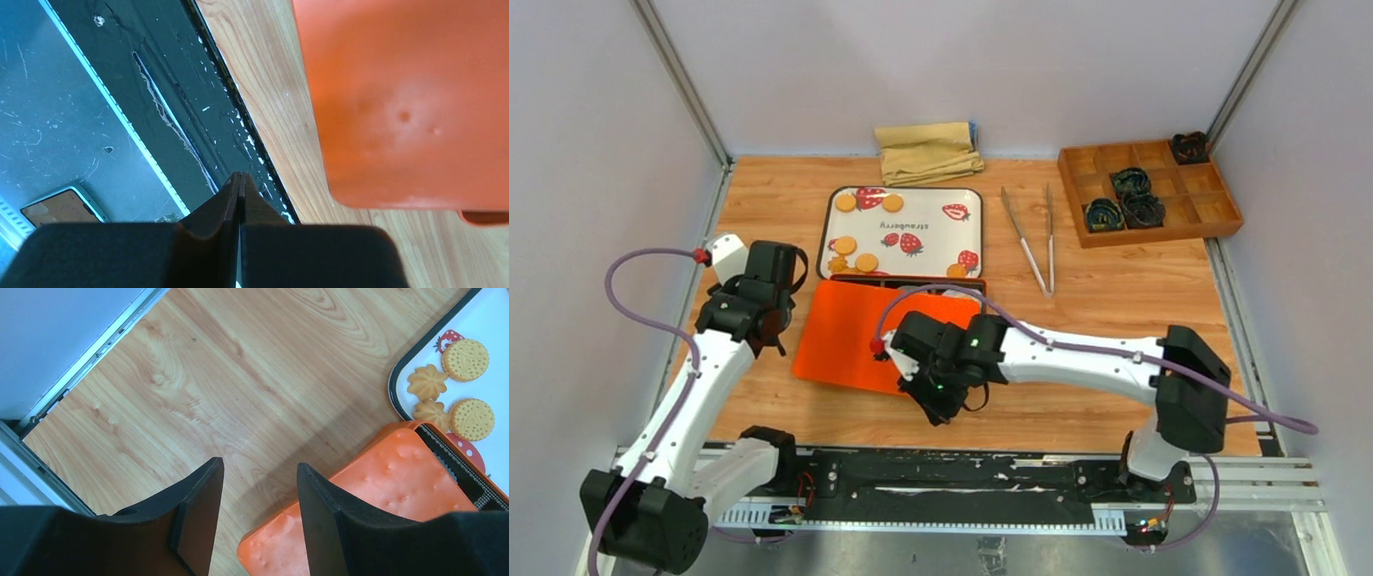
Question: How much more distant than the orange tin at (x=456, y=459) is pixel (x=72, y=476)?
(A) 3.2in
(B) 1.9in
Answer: B

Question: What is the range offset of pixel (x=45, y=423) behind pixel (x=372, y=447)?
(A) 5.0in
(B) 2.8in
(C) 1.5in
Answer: B

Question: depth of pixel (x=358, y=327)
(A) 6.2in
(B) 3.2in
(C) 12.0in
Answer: C

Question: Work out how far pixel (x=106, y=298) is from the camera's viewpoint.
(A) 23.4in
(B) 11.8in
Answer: B

